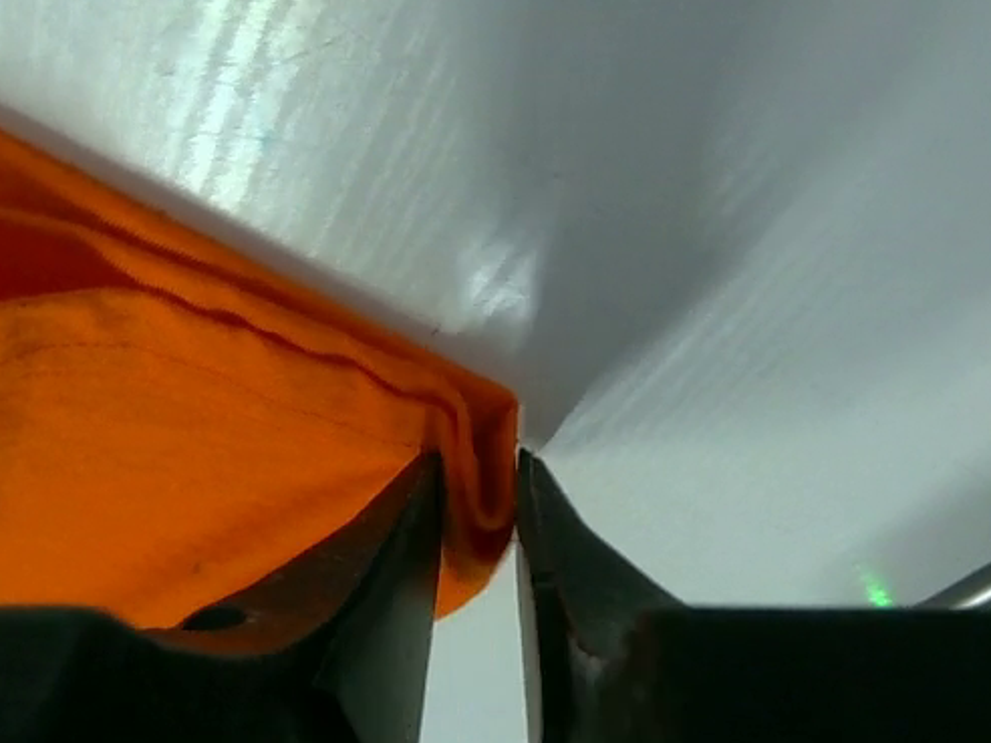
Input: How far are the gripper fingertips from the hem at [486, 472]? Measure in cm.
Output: About 0.2 centimeters
